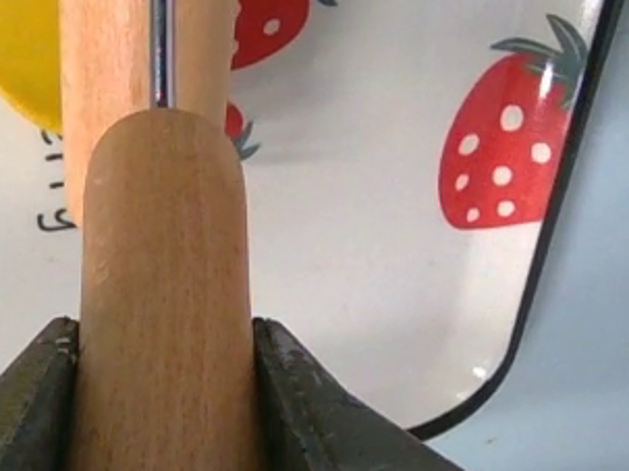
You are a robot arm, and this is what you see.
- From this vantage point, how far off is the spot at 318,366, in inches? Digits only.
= 4.6
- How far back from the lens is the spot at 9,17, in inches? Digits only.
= 8.6
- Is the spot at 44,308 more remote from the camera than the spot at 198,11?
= yes
